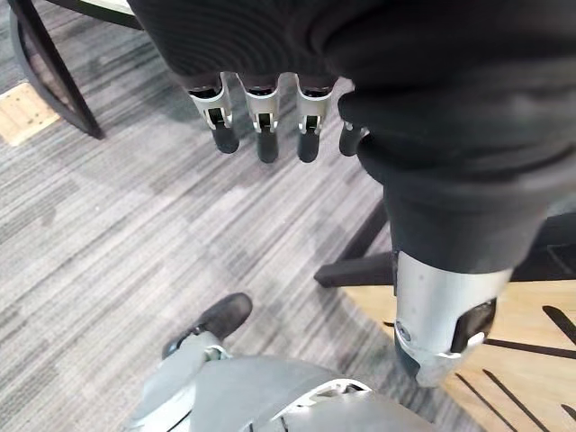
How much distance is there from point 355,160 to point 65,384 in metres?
0.77

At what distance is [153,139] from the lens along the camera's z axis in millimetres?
589

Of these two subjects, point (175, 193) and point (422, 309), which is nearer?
point (422, 309)

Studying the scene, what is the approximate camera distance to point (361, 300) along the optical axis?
0.58 meters

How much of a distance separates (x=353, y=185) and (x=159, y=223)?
469mm

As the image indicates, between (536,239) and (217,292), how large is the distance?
1.642ft

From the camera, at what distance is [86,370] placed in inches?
18.31

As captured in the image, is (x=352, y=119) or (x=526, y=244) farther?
(x=526, y=244)

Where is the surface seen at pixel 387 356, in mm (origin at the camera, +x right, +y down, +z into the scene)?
(210, 303, 620)

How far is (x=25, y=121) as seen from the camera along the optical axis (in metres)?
0.53

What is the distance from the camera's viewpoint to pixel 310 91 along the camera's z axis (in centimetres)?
12.4

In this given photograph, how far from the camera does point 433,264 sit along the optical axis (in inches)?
3.16

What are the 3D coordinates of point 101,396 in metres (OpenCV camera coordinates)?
(-0.334, 0.295, 0.461)

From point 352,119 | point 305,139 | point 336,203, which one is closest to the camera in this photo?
point 352,119

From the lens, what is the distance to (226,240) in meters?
0.58

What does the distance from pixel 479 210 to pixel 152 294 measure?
57.1 centimetres

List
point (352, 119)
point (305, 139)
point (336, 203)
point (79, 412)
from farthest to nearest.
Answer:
point (336, 203) > point (79, 412) > point (305, 139) > point (352, 119)

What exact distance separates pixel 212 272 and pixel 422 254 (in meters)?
0.53

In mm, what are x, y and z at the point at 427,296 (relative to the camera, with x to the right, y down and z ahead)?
(47, 25, 95)

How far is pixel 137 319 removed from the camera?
0.50 metres

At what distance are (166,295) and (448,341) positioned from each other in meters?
0.52

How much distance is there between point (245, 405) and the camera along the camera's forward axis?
0.517 ft

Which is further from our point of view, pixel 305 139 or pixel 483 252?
pixel 305 139
